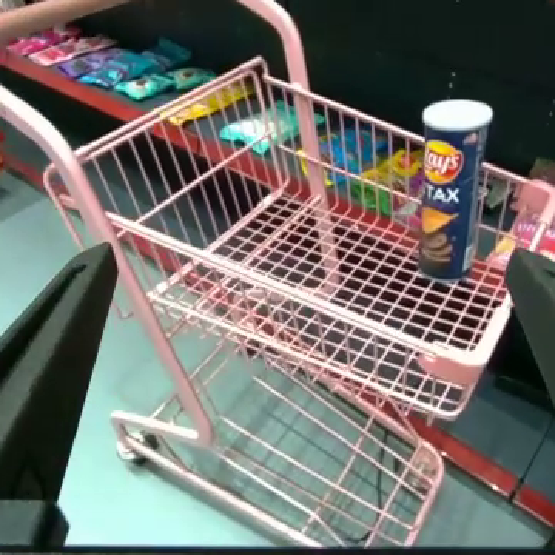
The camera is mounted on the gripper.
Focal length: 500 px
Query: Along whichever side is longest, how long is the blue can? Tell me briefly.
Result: The object referred to as the blue can is roughly 21.2 cm long.
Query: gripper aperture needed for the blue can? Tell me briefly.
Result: To grasp the blue can, the gripper must open about 5.8 cm.
